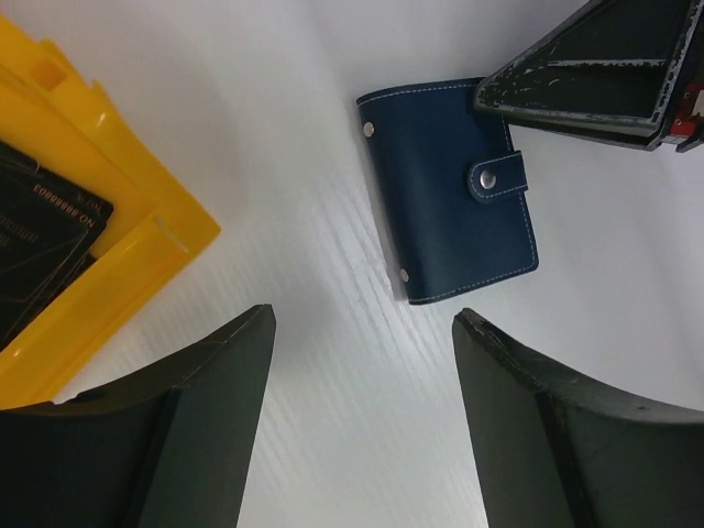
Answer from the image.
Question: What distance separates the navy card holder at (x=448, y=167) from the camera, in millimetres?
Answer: 209

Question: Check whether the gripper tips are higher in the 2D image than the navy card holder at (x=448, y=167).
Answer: no

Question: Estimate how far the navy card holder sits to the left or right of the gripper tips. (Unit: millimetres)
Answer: right: 42

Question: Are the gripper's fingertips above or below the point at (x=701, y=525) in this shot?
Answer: above

